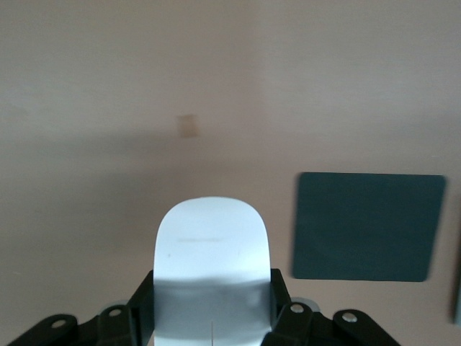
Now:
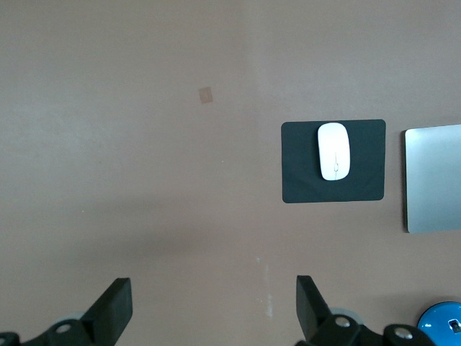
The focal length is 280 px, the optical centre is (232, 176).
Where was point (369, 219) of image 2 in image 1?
[404, 303]
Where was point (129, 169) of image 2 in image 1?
[80, 221]
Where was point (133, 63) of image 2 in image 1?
[81, 73]
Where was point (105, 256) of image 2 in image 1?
hidden
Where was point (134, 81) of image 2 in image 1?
[83, 99]
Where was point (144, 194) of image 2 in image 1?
[102, 254]
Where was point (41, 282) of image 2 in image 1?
out of view
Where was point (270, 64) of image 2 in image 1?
[288, 86]
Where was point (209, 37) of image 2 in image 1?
[198, 38]
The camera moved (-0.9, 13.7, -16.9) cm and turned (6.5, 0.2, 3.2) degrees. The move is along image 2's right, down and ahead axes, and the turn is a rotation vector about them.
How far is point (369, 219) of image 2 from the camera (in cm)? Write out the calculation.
Match in image 1: (404, 303)
Lens distortion: small
Corrected for the turn = (404, 303) rotated by (-6.5, -0.2, -3.2) degrees = (421, 333)
Disparity in y = 333 - 219 = 114 px
Pixels from centre = 333 - 176 = 157 px
Depth = (focal length · move down - pixels from centre · move ahead) / disparity = (280 · 13.7 - 157 · (-16.9)) / 114 = (3836 - (-2653.3)) / 114 = 6489.3 / 114 = 56.9 cm
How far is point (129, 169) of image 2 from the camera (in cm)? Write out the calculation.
Match in image 1: (80, 221)
Lens distortion: small
Corrected for the turn = (80, 221) rotated by (-6.5, -0.2, -3.2) degrees = (78, 263)
Disparity in y = 263 - 169 = 94 px
Pixels from centre = 263 - 176 = 87 px
Depth = (focal length · move down - pixels from centre · move ahead) / disparity = (280 · 13.7 - 87 · (-16.9)) / 94 = (3836 - (-1470.3)) / 94 = 5306.3 / 94 = 56.5 cm
